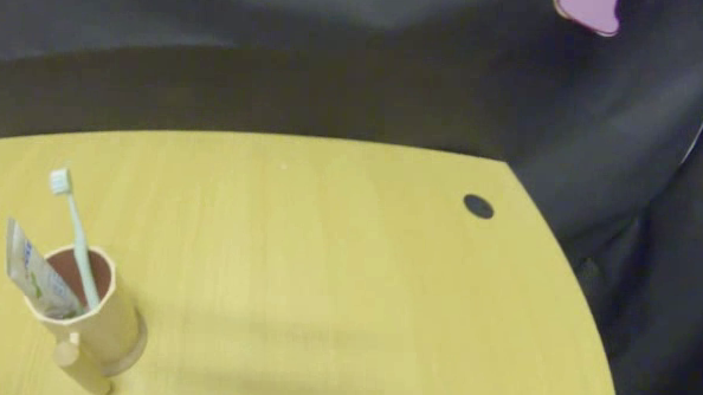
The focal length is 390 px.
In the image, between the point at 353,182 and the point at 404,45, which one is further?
the point at 353,182

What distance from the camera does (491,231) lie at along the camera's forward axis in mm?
538

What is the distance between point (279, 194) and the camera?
1.603 feet

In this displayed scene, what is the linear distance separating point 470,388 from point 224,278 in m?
0.299

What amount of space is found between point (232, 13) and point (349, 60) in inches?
6.55

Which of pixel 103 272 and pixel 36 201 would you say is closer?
pixel 103 272

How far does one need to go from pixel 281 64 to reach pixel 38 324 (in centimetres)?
46.3

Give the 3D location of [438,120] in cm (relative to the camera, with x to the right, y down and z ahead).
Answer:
(14.6, -14.3, 59.5)

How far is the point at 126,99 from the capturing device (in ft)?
1.554

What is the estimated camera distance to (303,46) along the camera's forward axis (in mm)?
462

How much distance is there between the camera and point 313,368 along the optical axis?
0.319 metres

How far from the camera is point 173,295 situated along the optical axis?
13.22 inches

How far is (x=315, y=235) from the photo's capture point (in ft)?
1.471

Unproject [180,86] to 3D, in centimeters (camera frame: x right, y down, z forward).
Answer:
(-22.7, -18.8, 47.9)

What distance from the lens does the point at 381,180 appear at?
56.3cm

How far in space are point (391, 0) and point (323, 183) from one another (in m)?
0.302

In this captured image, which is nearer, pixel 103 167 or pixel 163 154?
pixel 103 167

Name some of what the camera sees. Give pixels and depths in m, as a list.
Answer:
- cup [97, 317]: 0.209 m
- wooden desk [304, 295]: 0.381 m
